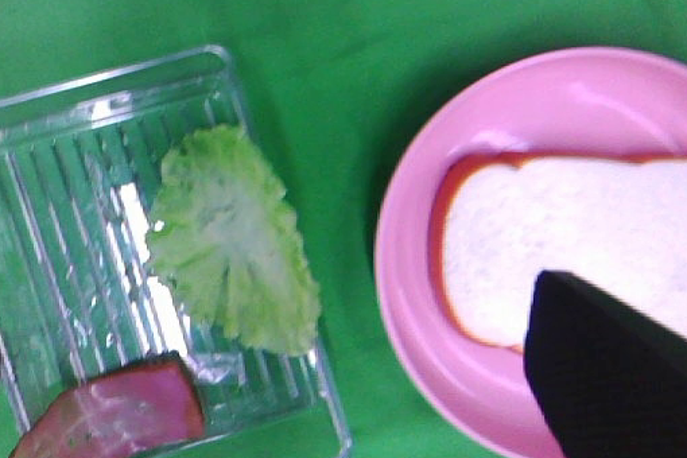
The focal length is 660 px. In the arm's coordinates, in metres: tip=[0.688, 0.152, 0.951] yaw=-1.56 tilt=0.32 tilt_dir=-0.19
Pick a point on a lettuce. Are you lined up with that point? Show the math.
Lettuce: at (224, 237)
Spot straight below the gripper: (225, 190)
Offset right in the image ~ 0.000 m
Offset up in the image ~ -0.024 m
Image right, in the arm's axes = (cos(yaw), sin(yaw)) = (cos(-1.56), sin(-1.56)) = (0.011, -1.000)
Image up, in the arm's axes = (-sin(yaw), cos(yaw)) = (1.000, 0.011)
Move = offset right * image right + offset up * image up = 0.000 * (0.011, -1.000) + (-0.024) * (1.000, 0.011) = (-0.024, 0.000) m
Goal = tip + move = (0.688, 0.152) + (-0.024, 0.000) = (0.664, 0.152) m
Length of the move = sqrt((-0.024)**2 + 0.000**2) = 0.024 m
Lined up (within 0.02 m)? 0.024 >= 0.02, so no
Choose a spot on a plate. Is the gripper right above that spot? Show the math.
Plate: at (604, 101)
Spot straight below the gripper: (225, 190)
Offset right in the image ~ 0.187 m
Offset up in the image ~ 0.047 m
Image right, in the arm's axes = (cos(yaw), sin(yaw)) = (cos(-1.56), sin(-1.56)) = (0.011, -1.000)
Image up, in the arm's axes = (-sin(yaw), cos(yaw)) = (1.000, 0.011)
Move = offset right * image right + offset up * image up = 0.187 * (0.011, -1.000) + 0.047 * (1.000, 0.011) = (0.049, -0.186) m
Goal = tip + move = (0.688, 0.152) + (0.049, -0.186) = (0.737, -0.034) m
Length of the move = sqrt(0.049**2 + (-0.186)**2) = 0.192 m
Lined up (within 0.02 m)? 0.192 >= 0.02, so no
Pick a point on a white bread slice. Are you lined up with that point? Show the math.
White bread slice: at (609, 222)
Spot straight below the gripper: (225, 190)
Offset right in the image ~ 0.183 m
Offset up in the image ~ -0.011 m
Image right, in the arm's axes = (cos(yaw), sin(yaw)) = (cos(-1.56), sin(-1.56)) = (0.011, -1.000)
Image up, in the arm's axes = (-sin(yaw), cos(yaw)) = (1.000, 0.011)
Move = offset right * image right + offset up * image up = 0.183 * (0.011, -1.000) + (-0.011) * (1.000, 0.011) = (-0.009, -0.183) m
Goal = tip + move = (0.688, 0.152) + (-0.009, -0.183) = (0.679, -0.031) m
Length of the move = sqrt((-0.009)**2 + (-0.183)**2) = 0.183 m
Lined up (within 0.02 m)? 0.183 >= 0.02, so no
